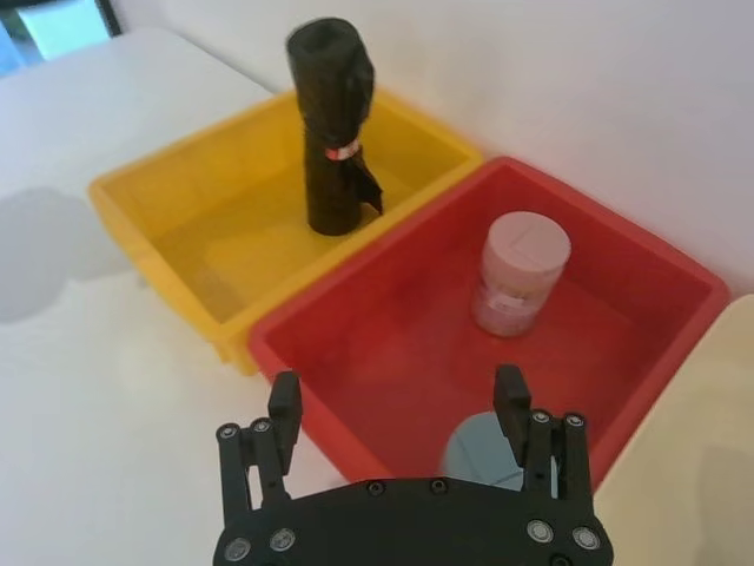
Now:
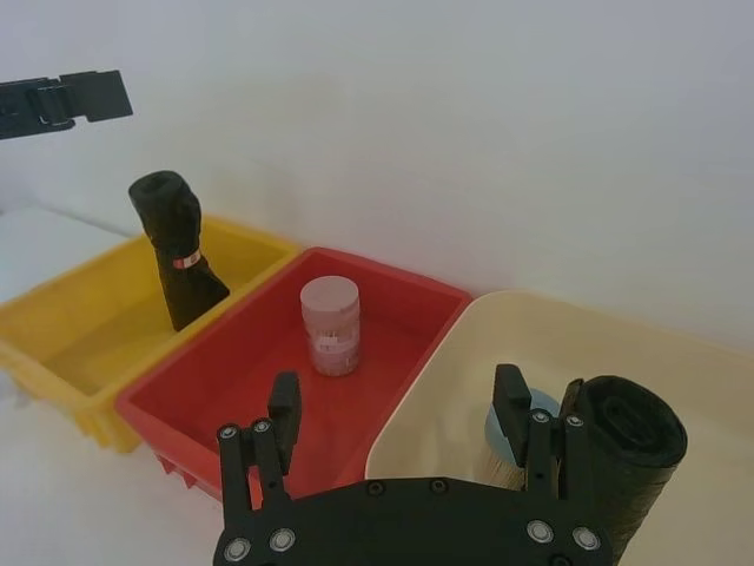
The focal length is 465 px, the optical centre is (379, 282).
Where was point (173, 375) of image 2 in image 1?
[314, 311]
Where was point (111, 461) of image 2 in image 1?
[231, 382]
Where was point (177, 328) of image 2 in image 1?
[313, 227]
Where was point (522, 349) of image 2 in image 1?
out of view
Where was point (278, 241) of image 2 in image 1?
[455, 137]
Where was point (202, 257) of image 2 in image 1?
[359, 146]
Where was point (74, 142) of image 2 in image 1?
out of view
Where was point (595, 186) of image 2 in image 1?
out of view
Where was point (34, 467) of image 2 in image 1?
[154, 365]
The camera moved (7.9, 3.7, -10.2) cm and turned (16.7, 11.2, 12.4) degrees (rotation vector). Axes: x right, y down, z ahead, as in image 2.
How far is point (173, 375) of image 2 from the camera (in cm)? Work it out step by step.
In image 1: (314, 311)
Lens distortion: small
Without the rotation = (314, 311) rotated by (-16.7, -11.2, -12.4) degrees = (234, 484)
Parallax in y = 484 - 375 = 109 px
Pixels from centre = 484 - 282 = 202 px
Depth = (focal length · move down - pixels from centre · move ahead) / parallax = (465 · 3.7 - 202 · (-10.2)) / 109 = (1720.5 - (-2060.4)) / 109 = 3780.9 / 109 = 34.7 cm
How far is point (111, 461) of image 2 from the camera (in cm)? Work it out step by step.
In image 1: (231, 382)
Lens distortion: small
Without the rotation = (231, 382) rotated by (-16.7, -11.2, -12.4) degrees = (143, 604)
Parallax in y = 604 - 461 = 143 px
Pixels from centre = 604 - 282 = 322 px
Depth = (focal length · move down - pixels from centre · move ahead) / parallax = (465 · 3.7 - 322 · (-10.2)) / 143 = (1720.5 - (-3284.4)) / 143 = 5004.9 / 143 = 35.0 cm
